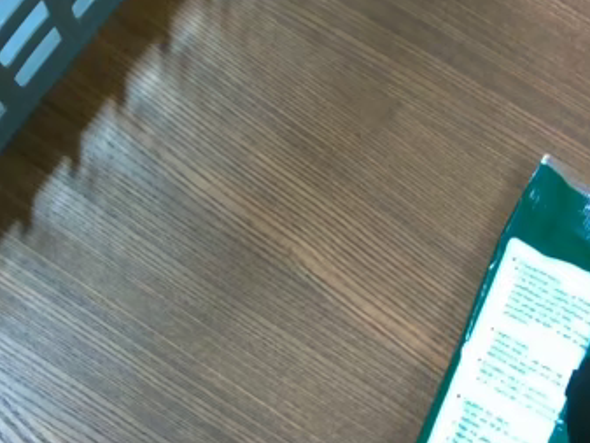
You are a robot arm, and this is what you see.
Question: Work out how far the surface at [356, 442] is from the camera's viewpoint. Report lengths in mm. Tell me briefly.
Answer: Approximately 261 mm.

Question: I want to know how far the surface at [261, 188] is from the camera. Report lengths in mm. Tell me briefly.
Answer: The surface at [261, 188] sits about 277 mm away.

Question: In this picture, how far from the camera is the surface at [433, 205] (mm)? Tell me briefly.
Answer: That's 283 mm.

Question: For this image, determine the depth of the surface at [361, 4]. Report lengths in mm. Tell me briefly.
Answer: I'd say 298 mm.

